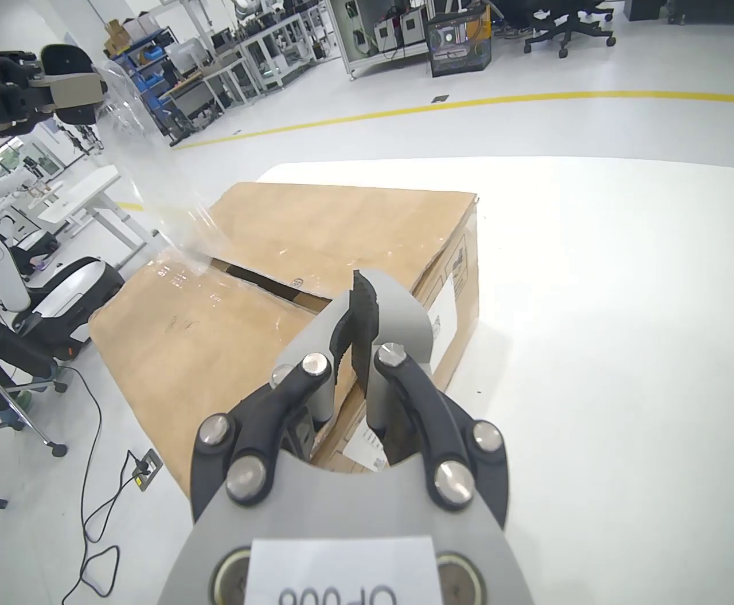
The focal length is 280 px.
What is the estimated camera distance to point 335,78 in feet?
11.347

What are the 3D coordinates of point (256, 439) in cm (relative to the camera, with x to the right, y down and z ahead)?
(-2.4, 3.5, 6.3)

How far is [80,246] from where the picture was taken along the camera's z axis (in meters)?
2.927

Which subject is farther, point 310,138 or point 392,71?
point 392,71

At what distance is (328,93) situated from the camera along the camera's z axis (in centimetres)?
315.7

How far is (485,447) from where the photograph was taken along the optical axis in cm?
6.5

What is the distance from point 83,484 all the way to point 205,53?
534.7cm

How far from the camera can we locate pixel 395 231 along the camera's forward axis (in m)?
0.192

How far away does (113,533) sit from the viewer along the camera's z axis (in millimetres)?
875

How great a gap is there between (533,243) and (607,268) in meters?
0.083

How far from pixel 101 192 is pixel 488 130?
7.537 feet

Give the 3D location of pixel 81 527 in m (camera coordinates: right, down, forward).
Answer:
(-1.081, 0.936, 0.913)

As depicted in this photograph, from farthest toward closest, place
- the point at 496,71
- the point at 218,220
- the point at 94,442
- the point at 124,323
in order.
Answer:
the point at 496,71 > the point at 94,442 > the point at 218,220 > the point at 124,323

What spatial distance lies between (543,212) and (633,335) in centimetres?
19.0

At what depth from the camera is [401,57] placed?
2.755 m

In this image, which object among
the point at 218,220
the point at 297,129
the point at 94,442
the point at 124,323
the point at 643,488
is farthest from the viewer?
the point at 297,129

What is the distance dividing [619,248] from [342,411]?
358mm

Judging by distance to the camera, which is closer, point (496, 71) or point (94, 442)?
point (94, 442)

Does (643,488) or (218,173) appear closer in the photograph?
(643,488)

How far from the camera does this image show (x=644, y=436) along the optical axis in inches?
7.74

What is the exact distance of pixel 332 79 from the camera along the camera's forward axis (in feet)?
11.362

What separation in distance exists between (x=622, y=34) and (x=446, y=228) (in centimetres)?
332.6

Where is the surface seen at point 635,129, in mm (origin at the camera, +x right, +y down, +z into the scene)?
(1381, -795, 1258)
